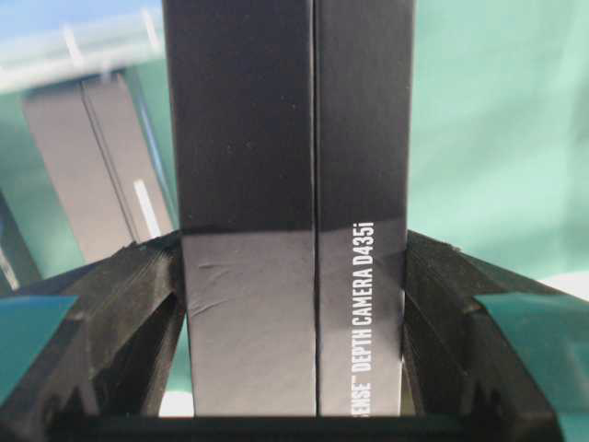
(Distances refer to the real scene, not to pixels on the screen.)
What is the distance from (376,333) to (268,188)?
4.6 cm

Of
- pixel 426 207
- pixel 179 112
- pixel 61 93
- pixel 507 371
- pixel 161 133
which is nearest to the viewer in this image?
pixel 507 371

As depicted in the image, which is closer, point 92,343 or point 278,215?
point 92,343

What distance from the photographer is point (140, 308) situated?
0.435ft

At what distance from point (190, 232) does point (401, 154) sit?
0.05m

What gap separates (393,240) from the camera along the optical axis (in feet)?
0.46

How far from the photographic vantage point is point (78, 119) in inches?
12.12

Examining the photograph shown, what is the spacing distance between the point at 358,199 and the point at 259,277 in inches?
1.18

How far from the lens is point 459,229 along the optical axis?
20.19 inches

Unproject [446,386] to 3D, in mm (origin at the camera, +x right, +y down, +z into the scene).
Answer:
(35, 37, 127)

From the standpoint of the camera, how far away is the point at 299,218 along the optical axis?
0.14m

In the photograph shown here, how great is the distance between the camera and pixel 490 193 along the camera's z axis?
0.50m

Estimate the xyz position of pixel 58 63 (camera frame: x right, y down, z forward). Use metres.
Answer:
(-0.086, -0.058, 0.221)

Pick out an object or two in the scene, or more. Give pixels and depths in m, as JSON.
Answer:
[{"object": "box", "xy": [290, 184], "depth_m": 0.134}]

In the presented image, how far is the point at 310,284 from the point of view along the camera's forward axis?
0.463ft

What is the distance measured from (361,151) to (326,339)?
47 mm

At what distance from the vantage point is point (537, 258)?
1.806 feet

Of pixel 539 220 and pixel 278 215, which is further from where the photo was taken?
pixel 539 220
